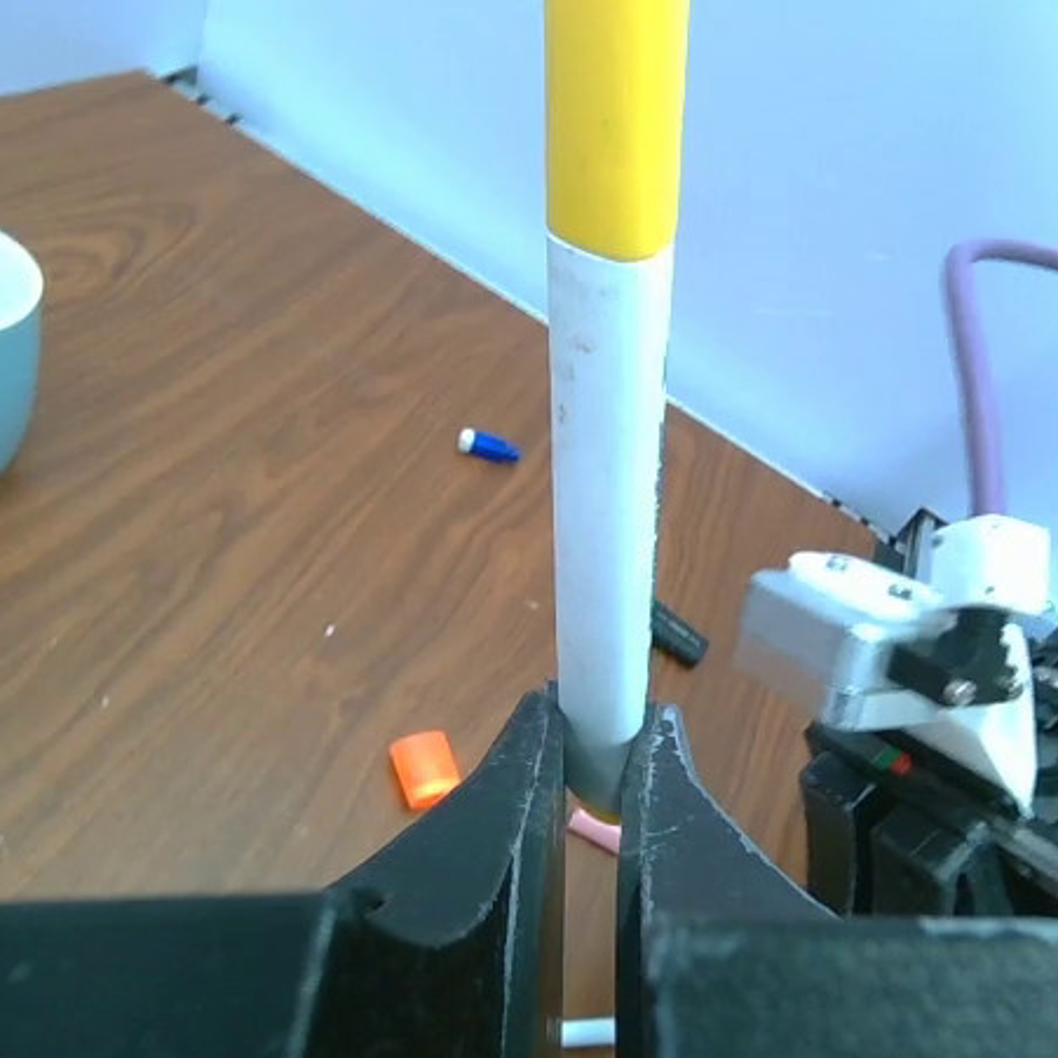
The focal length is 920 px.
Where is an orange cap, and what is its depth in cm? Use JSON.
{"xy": [421, 756], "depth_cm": 42.3}
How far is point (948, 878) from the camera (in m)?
0.21
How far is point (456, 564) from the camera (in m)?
0.53
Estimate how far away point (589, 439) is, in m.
0.10
